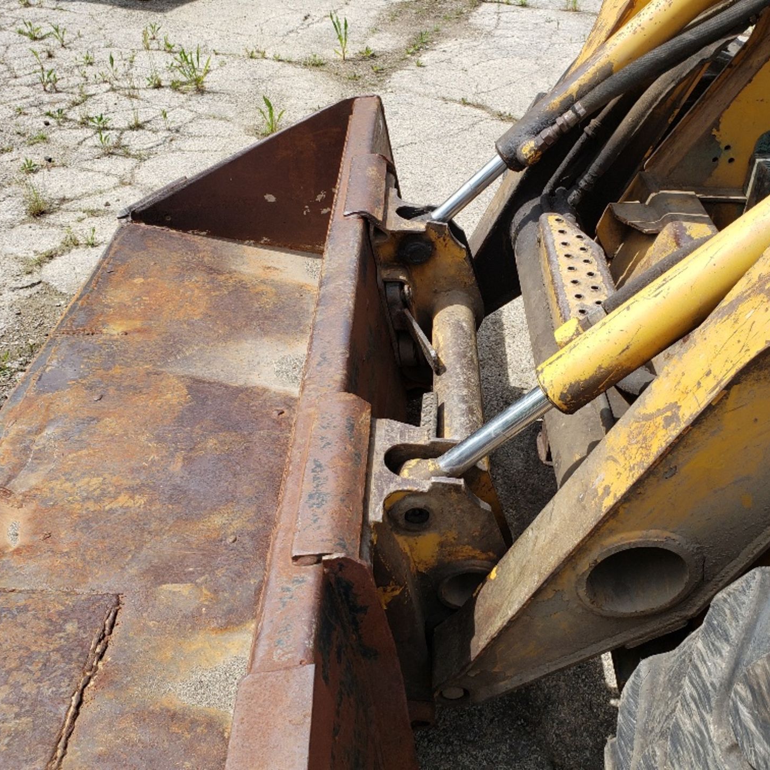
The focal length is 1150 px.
<question>how far away is the chrome piston rod at (493, 433) from the camera in this shot
No need to be exact.</question>
<answer>About 2.4 m.</answer>
<question>how far away is point (125, 602) from the camera in this shot
No need to be exact.</question>
<answer>About 2.4 m.</answer>
<question>how far away is point (131, 536) from the camera in this shot
No need to be exact.</question>
<answer>About 2.5 m.</answer>
<question>how far away is point (706, 501) from the camera in this shot
No need to be exact.</question>
<answer>About 2.1 m.</answer>
<question>how far away is point (452, 276) from the camera in this shot
No need to be exact.</question>
<answer>About 3.3 m.</answer>
